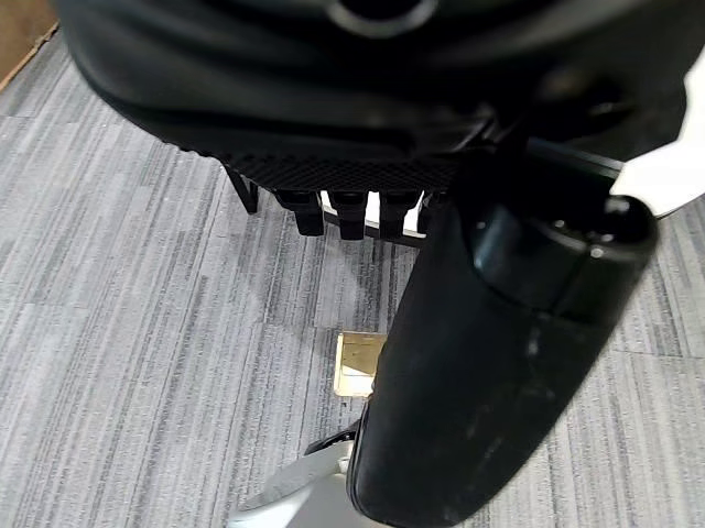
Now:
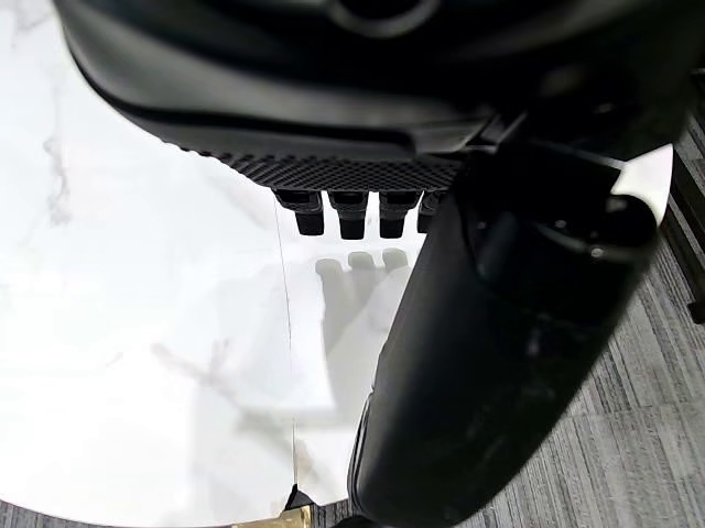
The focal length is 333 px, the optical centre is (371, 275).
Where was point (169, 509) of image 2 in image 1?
hidden
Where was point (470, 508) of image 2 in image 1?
on the gripper
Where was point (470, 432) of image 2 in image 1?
on the gripper
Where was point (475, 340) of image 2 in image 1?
on the gripper
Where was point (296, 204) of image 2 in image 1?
on the gripper
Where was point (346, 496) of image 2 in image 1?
hidden
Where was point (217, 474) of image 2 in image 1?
hidden
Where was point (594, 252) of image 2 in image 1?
on the gripper
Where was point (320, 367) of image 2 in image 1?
hidden
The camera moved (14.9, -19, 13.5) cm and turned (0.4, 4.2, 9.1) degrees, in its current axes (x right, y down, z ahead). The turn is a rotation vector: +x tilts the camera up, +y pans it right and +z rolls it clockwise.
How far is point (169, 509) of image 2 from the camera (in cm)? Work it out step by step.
In image 1: hidden, so can't triangulate
Depth by eye ≈ 19.1 cm
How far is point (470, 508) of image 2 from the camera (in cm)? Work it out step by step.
In image 1: it moves with the camera, so can't triangulate
Depth by eye ≈ 7.5 cm
